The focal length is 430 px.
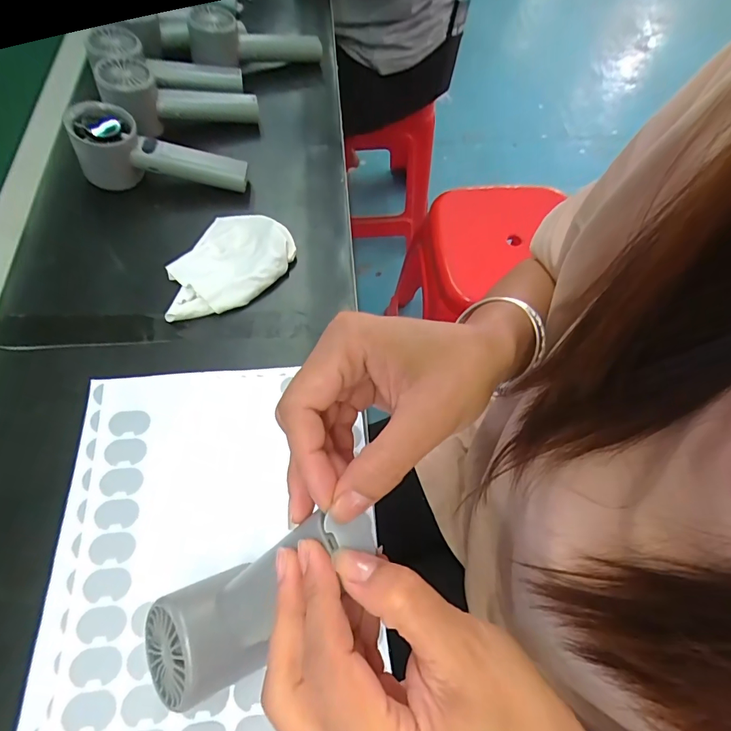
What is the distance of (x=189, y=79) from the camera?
1.759 ft

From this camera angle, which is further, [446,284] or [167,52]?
[446,284]

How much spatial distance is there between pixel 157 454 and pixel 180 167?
29.4cm

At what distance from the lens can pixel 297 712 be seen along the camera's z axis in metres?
0.142

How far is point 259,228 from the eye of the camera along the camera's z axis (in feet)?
1.367

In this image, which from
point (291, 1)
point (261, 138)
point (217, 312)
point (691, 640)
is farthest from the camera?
point (291, 1)

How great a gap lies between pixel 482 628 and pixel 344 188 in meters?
0.447

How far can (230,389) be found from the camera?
349 millimetres

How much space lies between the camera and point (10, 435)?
32.1 cm

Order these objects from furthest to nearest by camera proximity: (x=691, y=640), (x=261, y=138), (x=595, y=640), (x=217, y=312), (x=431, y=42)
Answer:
1. (x=431, y=42)
2. (x=261, y=138)
3. (x=217, y=312)
4. (x=595, y=640)
5. (x=691, y=640)

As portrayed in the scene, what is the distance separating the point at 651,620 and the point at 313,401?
178 mm

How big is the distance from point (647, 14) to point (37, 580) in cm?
244.7

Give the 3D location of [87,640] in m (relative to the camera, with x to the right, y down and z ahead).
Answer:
(-0.173, 0.171, 0.266)

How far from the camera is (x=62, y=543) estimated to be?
0.957ft

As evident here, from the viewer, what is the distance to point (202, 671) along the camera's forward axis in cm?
21.2

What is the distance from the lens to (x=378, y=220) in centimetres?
130.9

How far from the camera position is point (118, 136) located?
41.7cm

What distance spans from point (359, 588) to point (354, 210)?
5.605ft

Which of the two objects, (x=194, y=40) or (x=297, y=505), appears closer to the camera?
(x=297, y=505)

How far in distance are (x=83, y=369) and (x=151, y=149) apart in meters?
0.247

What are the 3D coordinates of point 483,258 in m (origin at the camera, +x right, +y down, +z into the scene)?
(0.299, -0.271, 1.085)

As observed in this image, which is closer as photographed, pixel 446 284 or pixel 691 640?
pixel 691 640

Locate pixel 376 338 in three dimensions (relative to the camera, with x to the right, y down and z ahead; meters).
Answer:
(0.004, -0.011, 0.173)
